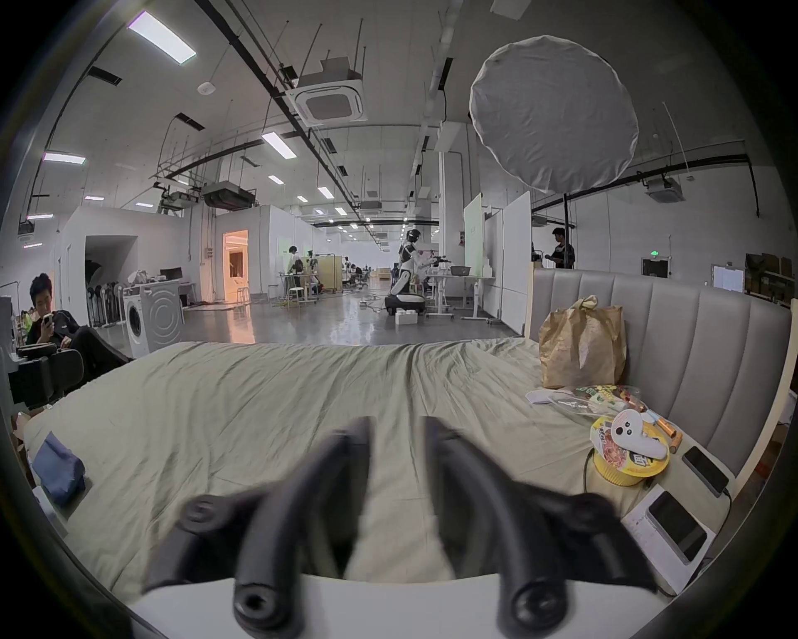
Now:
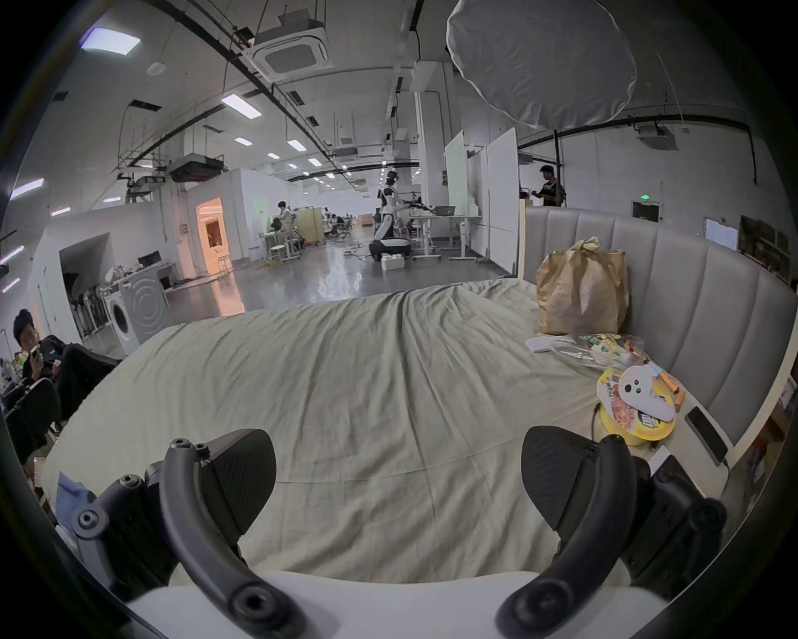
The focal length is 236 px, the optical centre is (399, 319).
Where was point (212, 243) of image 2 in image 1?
[233, 273]
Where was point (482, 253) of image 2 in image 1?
[494, 314]
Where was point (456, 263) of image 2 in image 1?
[468, 322]
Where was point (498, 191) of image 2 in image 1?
[511, 254]
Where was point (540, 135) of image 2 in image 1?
[553, 198]
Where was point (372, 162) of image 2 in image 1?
[394, 218]
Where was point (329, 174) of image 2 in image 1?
[353, 224]
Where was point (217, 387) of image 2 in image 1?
[228, 404]
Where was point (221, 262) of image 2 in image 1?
[239, 293]
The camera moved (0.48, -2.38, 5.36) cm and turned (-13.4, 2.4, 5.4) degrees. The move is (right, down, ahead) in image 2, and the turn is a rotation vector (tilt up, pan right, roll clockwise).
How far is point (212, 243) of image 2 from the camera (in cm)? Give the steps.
In image 1: (233, 273)
Lens distortion: too large to triangulate
Depth by eye ≈ 538.9 cm
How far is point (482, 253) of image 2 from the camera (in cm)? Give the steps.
In image 1: (494, 314)
Lens distortion: small
With the camera's turn undone = (494, 314) rotated by (13.4, -2.4, -5.4) degrees = (482, 249)
Parallax in y = 249 − 253 = -4 px, too small to triangulate
Depth by eye ≈ 363.5 cm
